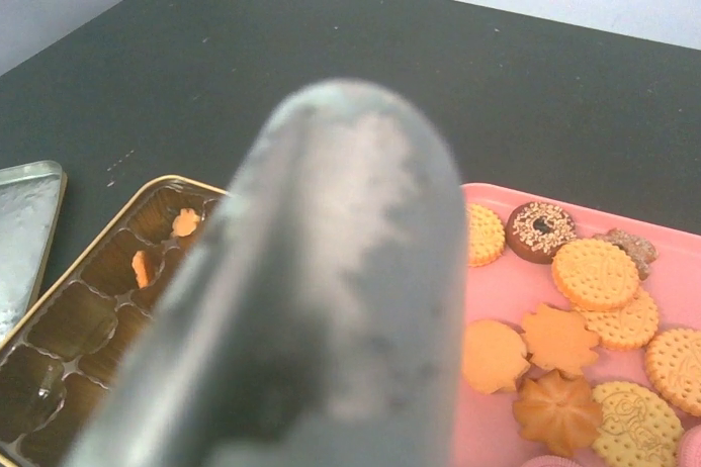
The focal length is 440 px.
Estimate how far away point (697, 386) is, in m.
0.226
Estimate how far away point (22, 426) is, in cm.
22.7
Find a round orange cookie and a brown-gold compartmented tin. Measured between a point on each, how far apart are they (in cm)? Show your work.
Round orange cookie: at (595, 273), depth ≈ 25.7 cm
Brown-gold compartmented tin: at (26, 399), depth ≈ 24.6 cm
Gap in the image plane ≈ 33.6 cm
Depth gap = 25.7 - 24.6 = 1.1 cm
Distance = sqrt(gap in the image plane^2 + depth gap^2) = sqrt(33.6^2 + 1.1^2) = 33.6 cm
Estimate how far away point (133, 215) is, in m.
0.287
